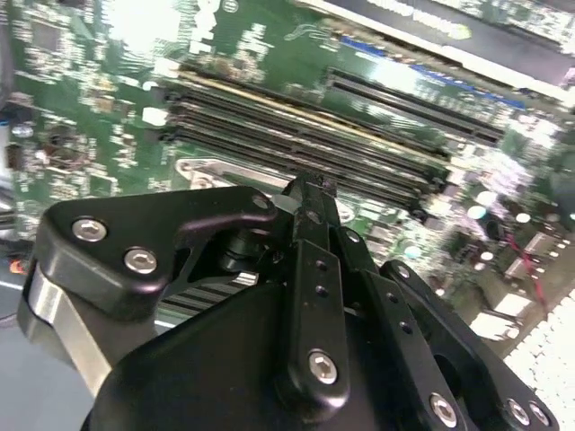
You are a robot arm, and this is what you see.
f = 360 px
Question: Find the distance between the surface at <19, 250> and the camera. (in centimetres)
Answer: 21.7 cm

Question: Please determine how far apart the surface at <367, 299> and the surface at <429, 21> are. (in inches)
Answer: 3.0 in

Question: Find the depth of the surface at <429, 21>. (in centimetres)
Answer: 9.5 cm

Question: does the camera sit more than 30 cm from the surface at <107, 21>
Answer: no

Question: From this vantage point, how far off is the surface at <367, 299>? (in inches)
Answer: 3.6 in

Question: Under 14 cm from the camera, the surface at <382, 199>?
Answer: no

